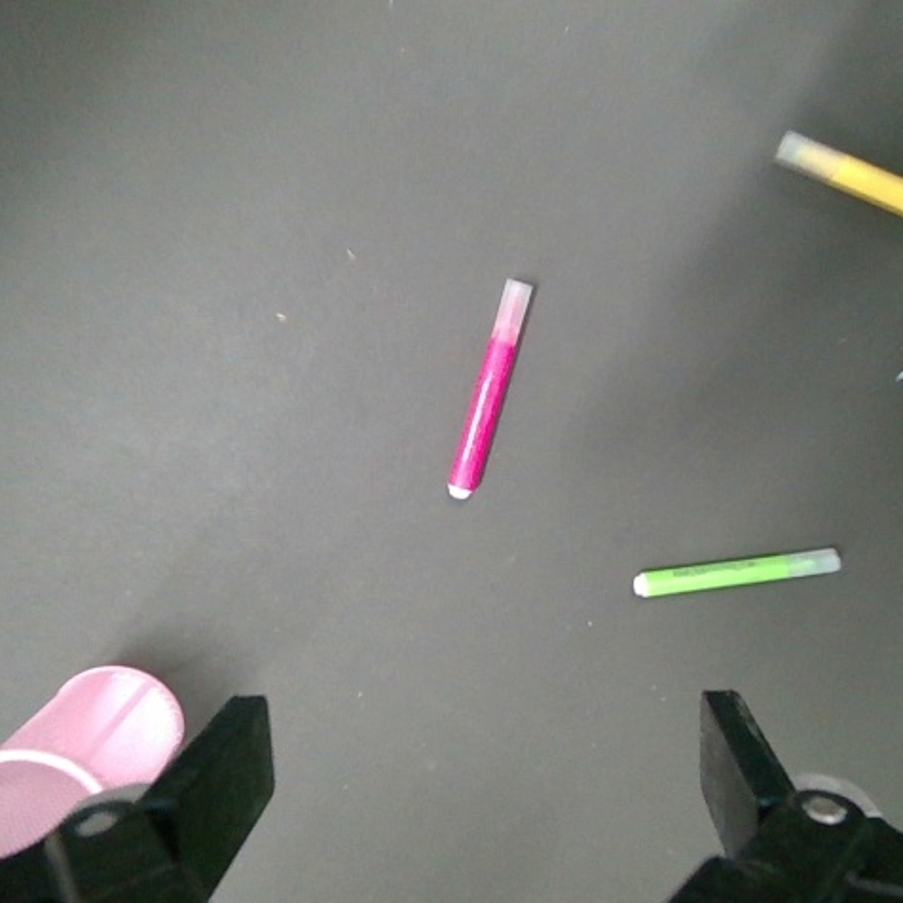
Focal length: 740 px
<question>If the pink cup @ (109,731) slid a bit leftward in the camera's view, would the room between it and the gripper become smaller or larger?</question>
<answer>Larger.</answer>
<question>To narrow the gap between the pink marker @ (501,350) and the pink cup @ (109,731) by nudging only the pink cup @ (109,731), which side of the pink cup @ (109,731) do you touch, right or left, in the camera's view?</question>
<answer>Left.</answer>
